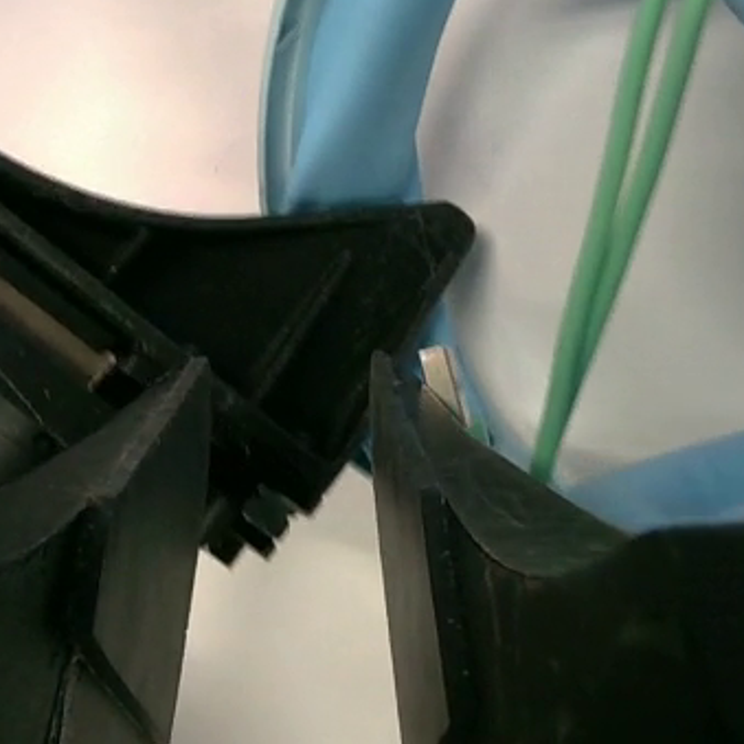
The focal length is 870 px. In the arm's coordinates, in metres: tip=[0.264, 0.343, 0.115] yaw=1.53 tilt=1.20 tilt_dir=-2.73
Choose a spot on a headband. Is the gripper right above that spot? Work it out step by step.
Headband: at (372, 20)
Spot straight below the gripper: (566, 373)
Gap right in the picture ≈ -0.004 m
Gap up in the picture ≈ 0.073 m
Picture right, in the arm's axes = (cos(yaw), sin(yaw)) = (cos(1.53), sin(1.53)) = (0.041, 0.999)
Picture up, in the arm's axes = (-sin(yaw), cos(yaw)) = (-0.999, 0.041)
Move = gap right * picture right + gap up * picture up = -0.004 * (0.041, 0.999) + 0.073 * (-0.999, 0.041) = (-0.073, -0.001) m
Goal = tip + move = (0.264, 0.343) + (-0.073, -0.001) = (0.191, 0.342) m
Distance to move = sqrt((-0.073)^2 + (-0.001)^2) = 0.073 m
Lined up (within 0.02 m)? 0.073 >= 0.02, so no
